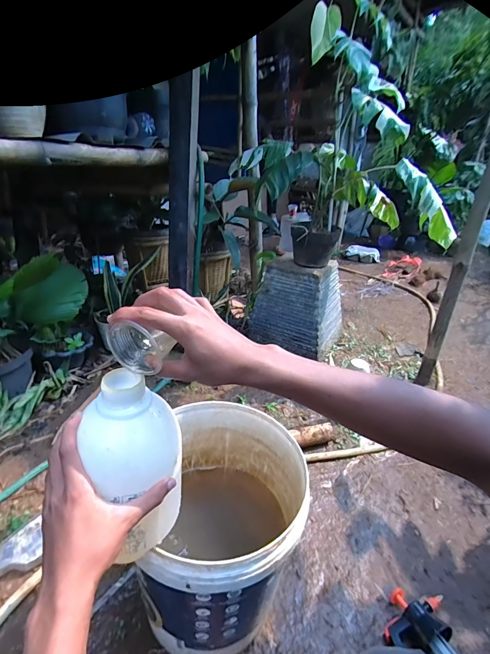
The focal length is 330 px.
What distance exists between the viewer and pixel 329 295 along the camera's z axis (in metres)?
1.593

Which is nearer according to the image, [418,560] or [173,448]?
[173,448]

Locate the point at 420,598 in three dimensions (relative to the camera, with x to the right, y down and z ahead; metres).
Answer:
(0.385, 0.593, 0.741)

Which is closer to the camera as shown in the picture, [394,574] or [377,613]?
[377,613]

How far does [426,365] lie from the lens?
54.63 inches

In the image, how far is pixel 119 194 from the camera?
74.25 inches

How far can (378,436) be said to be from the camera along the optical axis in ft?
1.110

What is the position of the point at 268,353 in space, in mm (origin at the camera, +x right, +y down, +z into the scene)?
(25, 27, 352)

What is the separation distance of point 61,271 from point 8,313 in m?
0.227

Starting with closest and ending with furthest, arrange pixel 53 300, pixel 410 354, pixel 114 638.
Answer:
1. pixel 114 638
2. pixel 53 300
3. pixel 410 354

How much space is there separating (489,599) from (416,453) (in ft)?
2.478

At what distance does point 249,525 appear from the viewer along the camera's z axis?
29.51 inches

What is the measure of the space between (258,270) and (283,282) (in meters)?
0.235

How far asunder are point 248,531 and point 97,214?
1816mm

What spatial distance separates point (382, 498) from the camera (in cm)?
98.7

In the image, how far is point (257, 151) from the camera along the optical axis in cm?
137.4

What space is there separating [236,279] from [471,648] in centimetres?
191.4

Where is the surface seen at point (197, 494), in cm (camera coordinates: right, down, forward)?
(-10.4, 36.6, 73.6)

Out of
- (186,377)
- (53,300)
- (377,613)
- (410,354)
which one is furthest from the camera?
(410,354)

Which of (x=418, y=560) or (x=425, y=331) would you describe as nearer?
(x=418, y=560)

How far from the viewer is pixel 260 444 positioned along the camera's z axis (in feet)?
2.352

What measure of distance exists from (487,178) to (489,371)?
0.968 metres

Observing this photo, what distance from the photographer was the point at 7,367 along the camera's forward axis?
3.636ft
